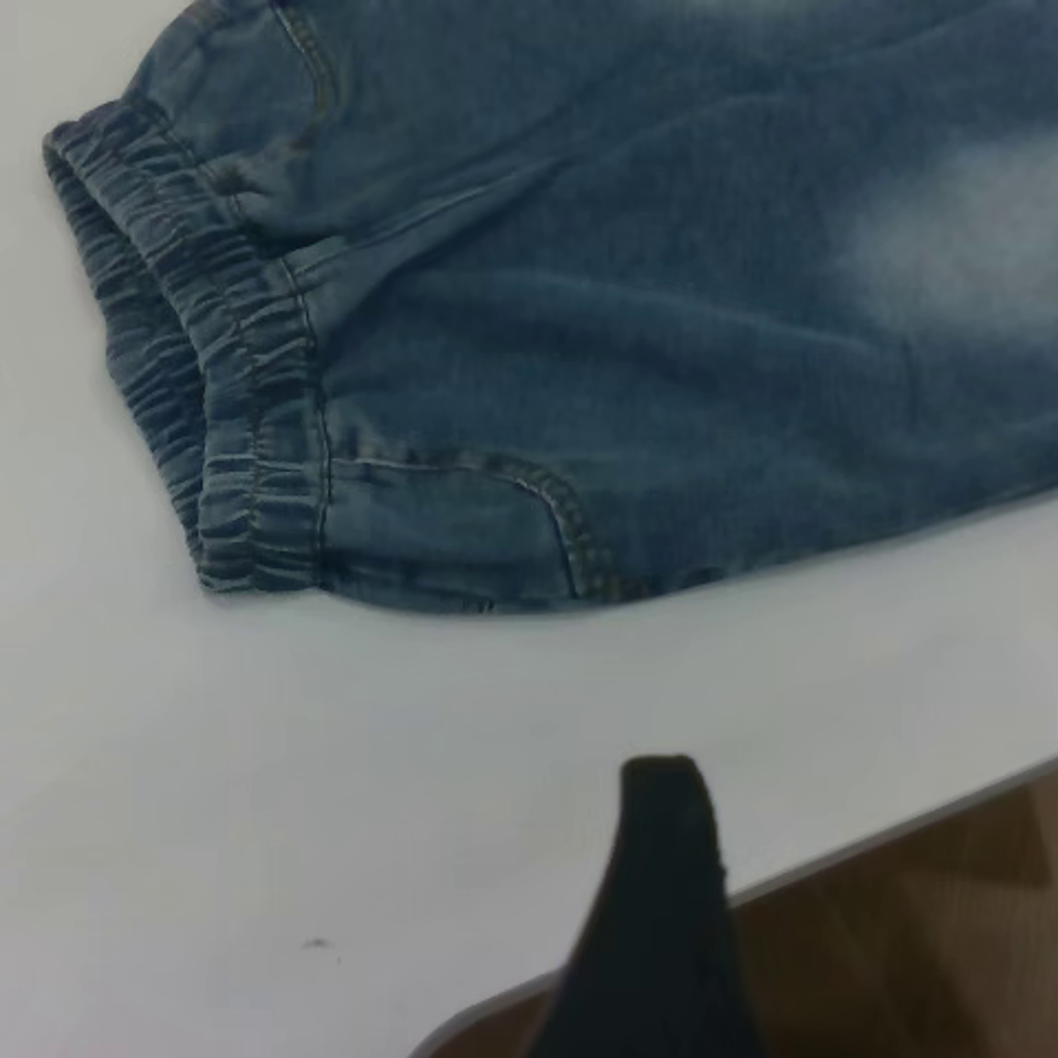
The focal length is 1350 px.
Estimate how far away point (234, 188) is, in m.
0.515
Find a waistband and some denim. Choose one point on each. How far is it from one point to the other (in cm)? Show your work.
Waistband: at (210, 351), depth ~ 48.7 cm
Denim: at (527, 303), depth ~ 49.1 cm
Offset in the image plane ~ 11.6 cm
Depth offset = 49.1 - 48.7 = 0.4 cm
Distance = sqrt(offset in the image plane**2 + depth offset**2) = sqrt(11.6**2 + 0.4**2) = 11.6 cm
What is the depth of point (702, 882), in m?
0.104
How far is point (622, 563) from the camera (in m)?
0.462
